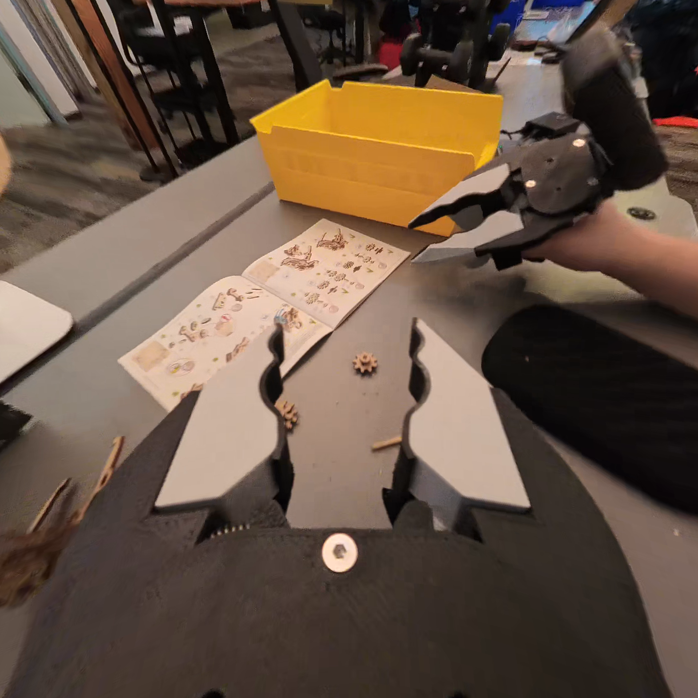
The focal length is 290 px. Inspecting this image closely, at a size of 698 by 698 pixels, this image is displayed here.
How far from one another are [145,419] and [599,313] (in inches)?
17.41

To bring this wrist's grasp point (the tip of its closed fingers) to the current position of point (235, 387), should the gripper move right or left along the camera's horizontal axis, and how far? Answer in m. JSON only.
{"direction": "left", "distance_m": 0.035}

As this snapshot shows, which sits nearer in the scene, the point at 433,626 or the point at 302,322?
the point at 433,626

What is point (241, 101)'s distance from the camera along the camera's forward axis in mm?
3054

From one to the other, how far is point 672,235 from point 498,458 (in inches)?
20.60

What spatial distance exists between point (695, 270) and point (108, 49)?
3.156 meters

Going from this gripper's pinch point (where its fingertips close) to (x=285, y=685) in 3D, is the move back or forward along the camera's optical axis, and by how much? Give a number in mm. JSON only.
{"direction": "back", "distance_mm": 115}

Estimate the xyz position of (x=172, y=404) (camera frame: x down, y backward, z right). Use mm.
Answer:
(47, -249, -150)

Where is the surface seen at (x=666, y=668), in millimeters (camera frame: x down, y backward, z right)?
(169, -155, 168)

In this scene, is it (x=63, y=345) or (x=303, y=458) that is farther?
(x=63, y=345)

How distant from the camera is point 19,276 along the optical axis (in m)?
0.353

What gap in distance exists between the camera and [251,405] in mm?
86

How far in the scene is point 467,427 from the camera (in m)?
0.078

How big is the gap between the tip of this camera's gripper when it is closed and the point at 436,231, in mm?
295

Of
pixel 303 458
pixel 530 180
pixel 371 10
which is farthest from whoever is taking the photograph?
pixel 371 10

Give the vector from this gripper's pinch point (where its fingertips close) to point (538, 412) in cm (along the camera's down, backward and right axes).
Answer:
(6.4, -7.5, 14.8)

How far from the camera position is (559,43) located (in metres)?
1.112

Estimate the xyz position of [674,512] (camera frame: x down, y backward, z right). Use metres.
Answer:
(0.110, -0.197, 0.219)

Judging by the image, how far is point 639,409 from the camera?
0.221 meters

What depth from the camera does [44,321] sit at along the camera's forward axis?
11.98 inches

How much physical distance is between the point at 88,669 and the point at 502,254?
1.085ft

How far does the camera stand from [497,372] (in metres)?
0.249

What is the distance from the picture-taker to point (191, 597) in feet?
0.148

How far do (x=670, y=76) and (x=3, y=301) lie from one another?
2170 millimetres

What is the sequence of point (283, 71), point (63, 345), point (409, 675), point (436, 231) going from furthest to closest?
point (283, 71)
point (436, 231)
point (63, 345)
point (409, 675)

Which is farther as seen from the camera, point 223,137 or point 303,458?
point 223,137

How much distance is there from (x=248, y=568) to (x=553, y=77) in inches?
55.29
